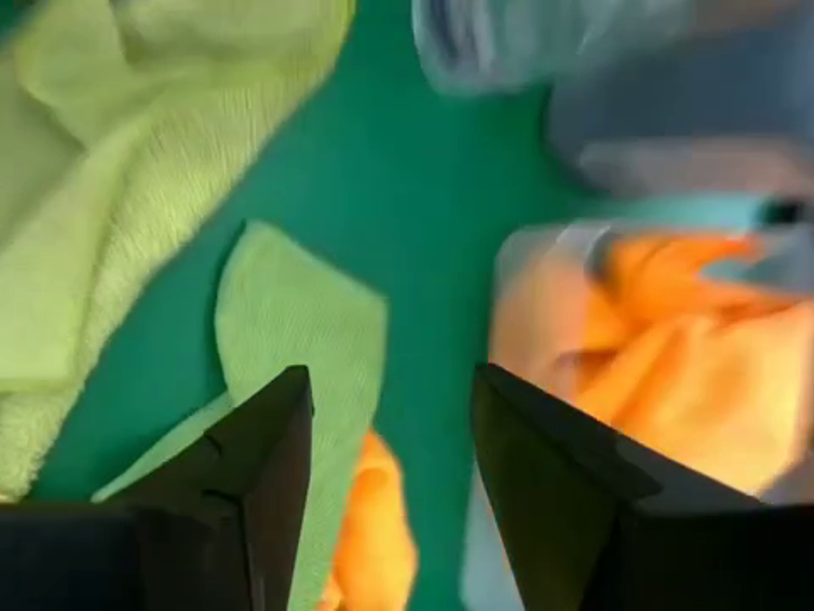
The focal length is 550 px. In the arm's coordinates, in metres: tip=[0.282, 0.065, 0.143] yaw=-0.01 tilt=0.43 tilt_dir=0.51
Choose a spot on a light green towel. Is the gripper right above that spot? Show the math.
Light green towel: pixel (299, 316)
Where the gripper would land: (238, 298)
Gap right in the picture ≈ 0.026 m
Gap up in the picture ≈ -0.008 m
Picture right, in the arm's axes = (cos(yaw), sin(yaw)) = (cos(-0.01), sin(-0.01)) = (1.000, -0.010)
Picture up, in the arm's axes = (-sin(yaw), cos(yaw)) = (0.010, 1.000)
Move = gap right · picture right + gap up · picture up = 0.026 · (1.000, -0.010) + (-0.008) · (0.010, 1.000) = (0.026, -0.008) m
Target = tip + move = (0.282, 0.065) + (0.026, -0.008) = (0.308, 0.057) m
Length of the move = √(0.026² + (-0.008)²) = 0.027 m
Lined up (within 0.02 m)? 0.027 ≥ 0.02, so no
